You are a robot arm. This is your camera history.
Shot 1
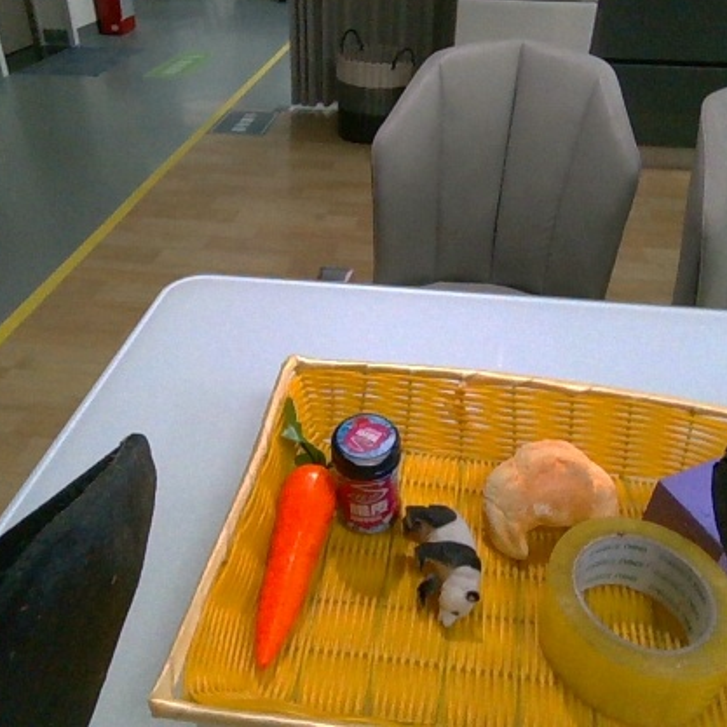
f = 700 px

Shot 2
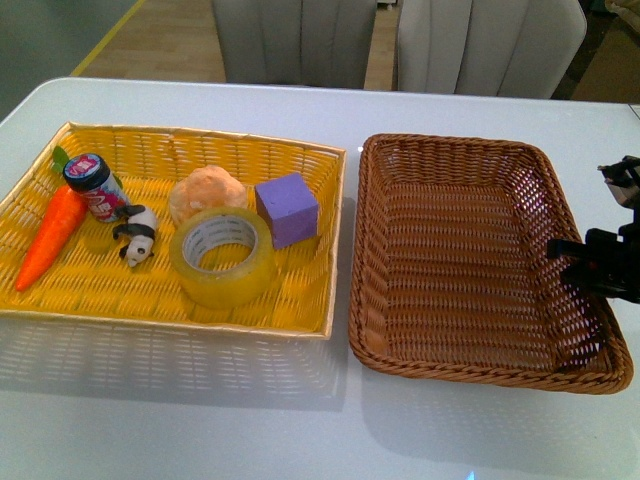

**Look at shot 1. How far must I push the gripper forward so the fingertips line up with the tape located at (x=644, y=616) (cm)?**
21.2 cm

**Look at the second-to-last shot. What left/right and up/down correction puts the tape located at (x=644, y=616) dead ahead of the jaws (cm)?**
17.3 cm right, then 32.0 cm down

